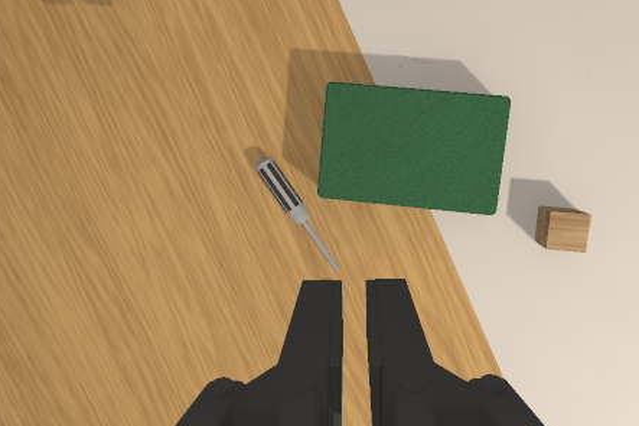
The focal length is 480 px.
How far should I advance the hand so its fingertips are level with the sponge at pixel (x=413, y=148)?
~4.9 inches
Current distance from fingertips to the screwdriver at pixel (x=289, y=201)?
~5.7 inches
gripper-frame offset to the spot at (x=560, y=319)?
right 4.9 inches, then down 3.3 inches, then forward 4.9 inches
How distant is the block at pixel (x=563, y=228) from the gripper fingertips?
~6.4 inches
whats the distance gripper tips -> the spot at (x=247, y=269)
~6.6 inches
